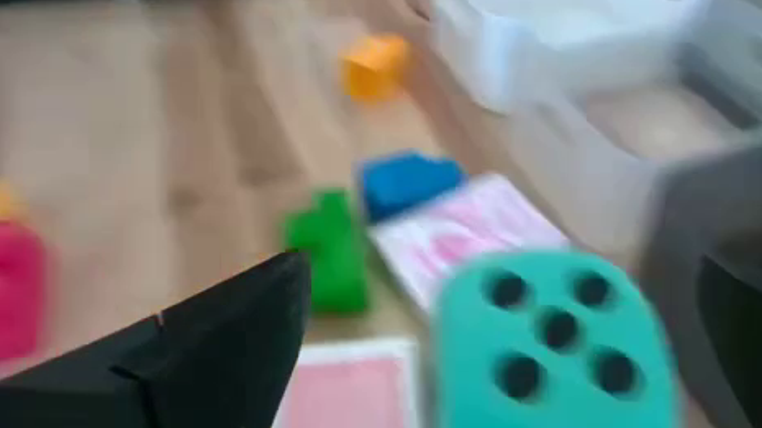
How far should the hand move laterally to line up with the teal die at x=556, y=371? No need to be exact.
2 centimetres right.
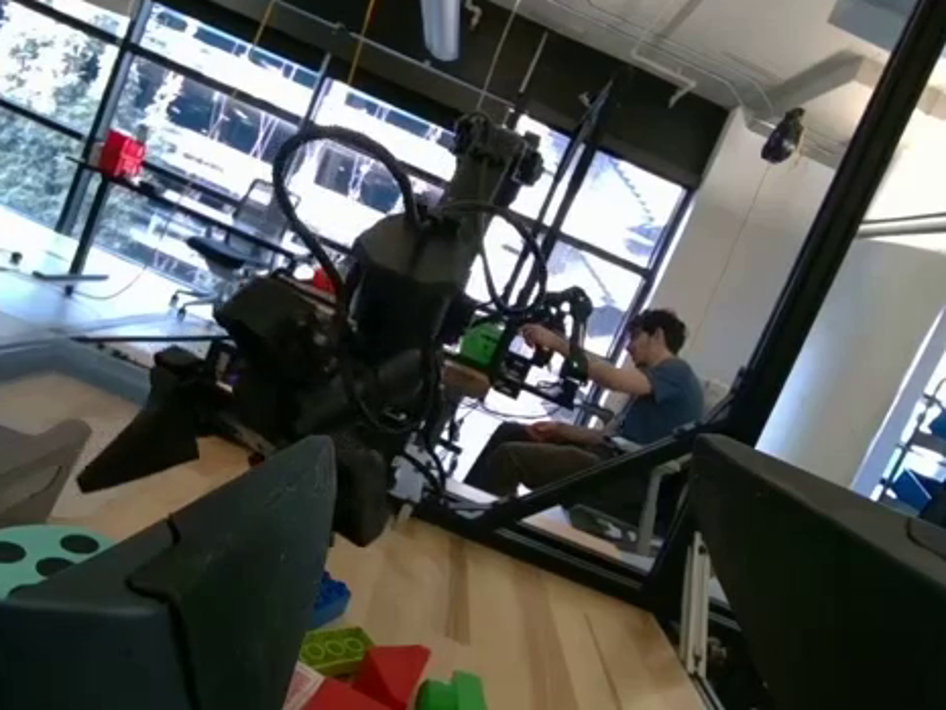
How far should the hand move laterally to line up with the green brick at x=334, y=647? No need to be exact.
9 centimetres left.
